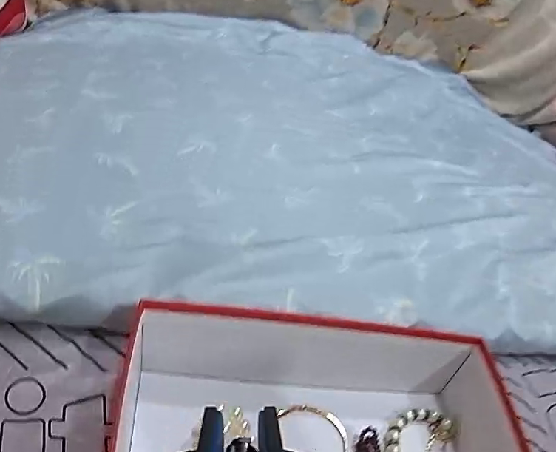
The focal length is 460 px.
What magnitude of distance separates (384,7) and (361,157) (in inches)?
23.25

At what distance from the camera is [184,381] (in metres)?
0.28

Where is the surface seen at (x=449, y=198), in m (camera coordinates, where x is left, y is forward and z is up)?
(-0.211, 0.534, 0.039)

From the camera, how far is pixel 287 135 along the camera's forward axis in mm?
552

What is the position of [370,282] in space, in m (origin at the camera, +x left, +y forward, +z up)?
(-0.074, 0.352, -0.043)

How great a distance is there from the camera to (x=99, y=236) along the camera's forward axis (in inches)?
12.61

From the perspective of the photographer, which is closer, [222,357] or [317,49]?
[222,357]

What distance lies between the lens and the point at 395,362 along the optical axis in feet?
0.95

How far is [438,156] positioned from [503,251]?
8.66 inches

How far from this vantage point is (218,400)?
0.887 ft

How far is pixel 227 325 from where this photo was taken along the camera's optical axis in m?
0.26

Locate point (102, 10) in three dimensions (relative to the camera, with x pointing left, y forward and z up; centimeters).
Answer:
(36.2, 85.8, 48.2)

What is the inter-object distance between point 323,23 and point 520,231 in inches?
26.47

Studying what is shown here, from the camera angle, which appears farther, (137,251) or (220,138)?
(220,138)

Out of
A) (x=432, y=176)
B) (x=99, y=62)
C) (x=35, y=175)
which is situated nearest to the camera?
(x=35, y=175)

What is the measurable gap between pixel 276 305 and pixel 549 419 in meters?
0.26

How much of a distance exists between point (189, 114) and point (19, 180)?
23.8cm

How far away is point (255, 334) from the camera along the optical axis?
0.26 m

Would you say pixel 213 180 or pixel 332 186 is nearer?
pixel 213 180

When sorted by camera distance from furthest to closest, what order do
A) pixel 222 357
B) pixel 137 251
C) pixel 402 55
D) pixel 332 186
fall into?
pixel 402 55
pixel 332 186
pixel 137 251
pixel 222 357

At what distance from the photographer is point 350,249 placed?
1.239 feet

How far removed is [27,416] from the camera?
0.22 m

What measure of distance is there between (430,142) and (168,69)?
1.377 feet
